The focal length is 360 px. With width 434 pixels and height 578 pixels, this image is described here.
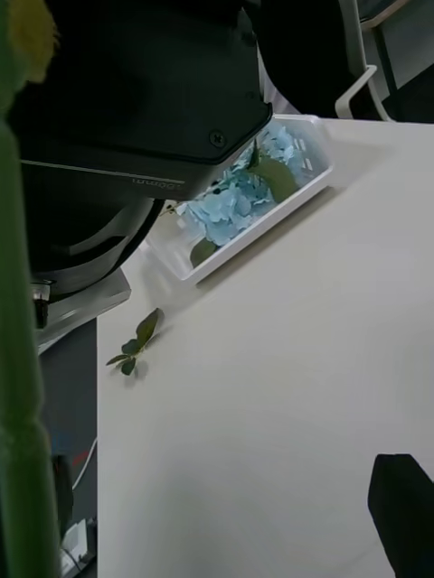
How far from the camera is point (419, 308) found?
36.9cm

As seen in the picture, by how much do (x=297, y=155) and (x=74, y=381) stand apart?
203.8 cm

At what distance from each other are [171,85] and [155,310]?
1.939 feet

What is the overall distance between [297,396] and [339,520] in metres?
0.120

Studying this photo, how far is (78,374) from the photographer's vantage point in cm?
224.7

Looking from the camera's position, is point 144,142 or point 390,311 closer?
point 144,142

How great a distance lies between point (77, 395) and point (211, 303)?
179.3 centimetres

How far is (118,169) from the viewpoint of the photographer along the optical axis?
83mm

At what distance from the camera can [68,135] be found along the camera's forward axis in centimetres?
7.5

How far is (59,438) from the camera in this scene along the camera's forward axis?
187.8 centimetres

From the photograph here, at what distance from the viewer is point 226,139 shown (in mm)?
88

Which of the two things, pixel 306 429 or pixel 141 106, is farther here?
pixel 306 429

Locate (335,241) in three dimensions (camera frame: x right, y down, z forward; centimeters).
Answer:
(18.2, -7.2, 52.4)

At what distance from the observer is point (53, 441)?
1883mm

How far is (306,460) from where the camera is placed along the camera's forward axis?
1.061 feet

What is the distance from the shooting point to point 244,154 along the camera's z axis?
0.682m

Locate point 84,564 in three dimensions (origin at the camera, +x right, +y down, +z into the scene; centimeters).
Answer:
(-43.8, 94.1, 120.5)

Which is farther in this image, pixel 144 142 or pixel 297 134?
pixel 297 134

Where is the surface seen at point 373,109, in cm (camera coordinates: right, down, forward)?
(57.2, -64.1, 124.7)

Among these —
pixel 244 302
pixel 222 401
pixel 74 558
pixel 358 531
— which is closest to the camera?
pixel 358 531

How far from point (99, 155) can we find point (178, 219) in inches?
29.77

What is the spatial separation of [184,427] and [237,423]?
0.074 m

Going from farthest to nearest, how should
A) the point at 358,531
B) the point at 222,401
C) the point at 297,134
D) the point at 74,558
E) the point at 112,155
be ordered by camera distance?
the point at 74,558, the point at 297,134, the point at 222,401, the point at 358,531, the point at 112,155
